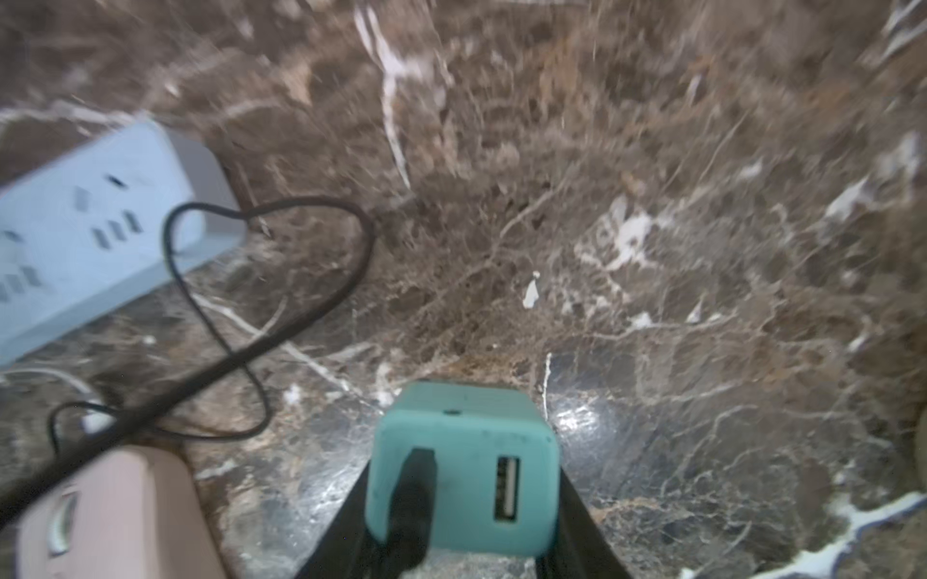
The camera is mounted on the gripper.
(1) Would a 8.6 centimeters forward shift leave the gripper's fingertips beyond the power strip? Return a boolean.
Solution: true
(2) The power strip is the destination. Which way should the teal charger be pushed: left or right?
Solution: left
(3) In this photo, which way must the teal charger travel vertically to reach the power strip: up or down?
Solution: up
